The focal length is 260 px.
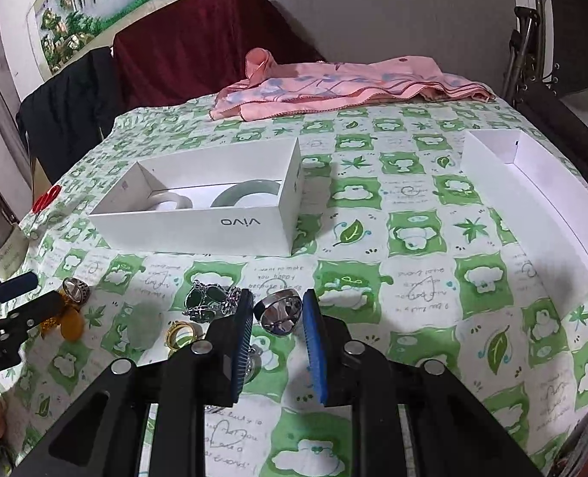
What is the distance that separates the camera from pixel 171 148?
363 millimetres

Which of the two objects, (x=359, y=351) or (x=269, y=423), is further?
(x=269, y=423)

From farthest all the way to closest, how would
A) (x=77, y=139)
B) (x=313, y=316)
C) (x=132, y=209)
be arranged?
1. (x=77, y=139)
2. (x=132, y=209)
3. (x=313, y=316)

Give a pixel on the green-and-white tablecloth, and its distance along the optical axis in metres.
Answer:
(365,253), 0.173 metres

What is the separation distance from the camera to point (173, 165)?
25.0cm

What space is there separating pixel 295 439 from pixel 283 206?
0.441 feet

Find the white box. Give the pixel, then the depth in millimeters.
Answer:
(210, 227), 173 millimeters

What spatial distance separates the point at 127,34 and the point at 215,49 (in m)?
0.298

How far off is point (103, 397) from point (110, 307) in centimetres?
15.7

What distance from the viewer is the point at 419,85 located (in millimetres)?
345

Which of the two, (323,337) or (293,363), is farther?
(293,363)

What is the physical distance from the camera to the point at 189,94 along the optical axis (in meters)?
0.567

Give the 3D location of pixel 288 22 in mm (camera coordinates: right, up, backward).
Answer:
(-3, 613, -566)

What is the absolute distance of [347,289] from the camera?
0.156 metres

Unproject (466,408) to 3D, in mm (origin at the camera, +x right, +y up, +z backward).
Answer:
(45, -44, -46)

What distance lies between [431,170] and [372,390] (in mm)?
229

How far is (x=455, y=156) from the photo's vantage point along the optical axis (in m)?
0.238

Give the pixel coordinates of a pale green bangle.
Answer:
(243, 191)

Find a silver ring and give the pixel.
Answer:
[281, 310]

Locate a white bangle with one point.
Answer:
(170, 203)

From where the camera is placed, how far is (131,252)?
0.212 meters

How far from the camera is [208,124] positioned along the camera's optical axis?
40.2 cm
